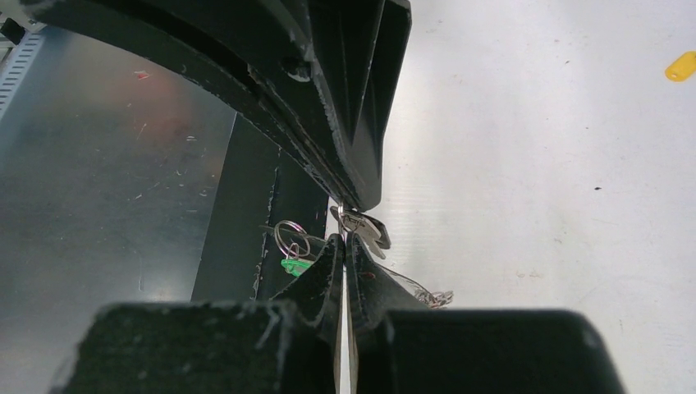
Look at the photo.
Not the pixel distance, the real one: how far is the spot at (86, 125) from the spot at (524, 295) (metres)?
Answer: About 0.552 m.
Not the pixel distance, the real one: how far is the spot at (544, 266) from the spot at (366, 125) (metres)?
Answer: About 0.281 m.
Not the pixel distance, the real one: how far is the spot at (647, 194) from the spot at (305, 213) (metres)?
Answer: About 0.347 m.
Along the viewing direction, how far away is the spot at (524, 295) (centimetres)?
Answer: The depth is 32.6 cm.
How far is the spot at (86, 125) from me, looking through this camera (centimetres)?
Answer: I'd say 45.7 cm.
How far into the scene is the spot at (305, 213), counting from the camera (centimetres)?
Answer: Estimated at 37.9 cm.
